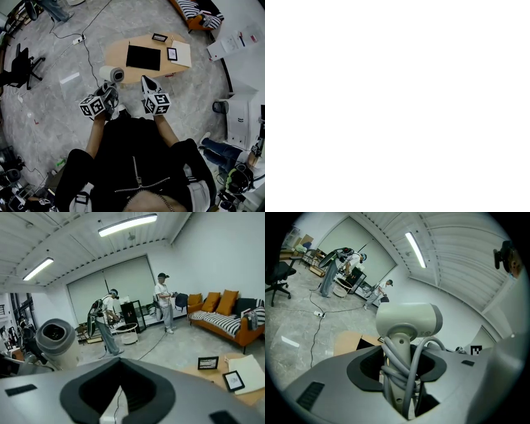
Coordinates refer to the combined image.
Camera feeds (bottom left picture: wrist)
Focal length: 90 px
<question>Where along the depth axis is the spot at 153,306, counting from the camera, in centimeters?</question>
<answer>330.9cm.</answer>
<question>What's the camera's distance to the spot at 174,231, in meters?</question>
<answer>About 2.099m.</answer>
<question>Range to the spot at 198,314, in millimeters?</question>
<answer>I'd estimate 1962mm.</answer>
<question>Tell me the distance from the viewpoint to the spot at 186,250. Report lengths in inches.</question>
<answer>About 88.3in.</answer>
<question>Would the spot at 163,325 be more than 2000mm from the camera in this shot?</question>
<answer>yes</answer>
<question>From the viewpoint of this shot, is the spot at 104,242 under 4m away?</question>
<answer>yes</answer>
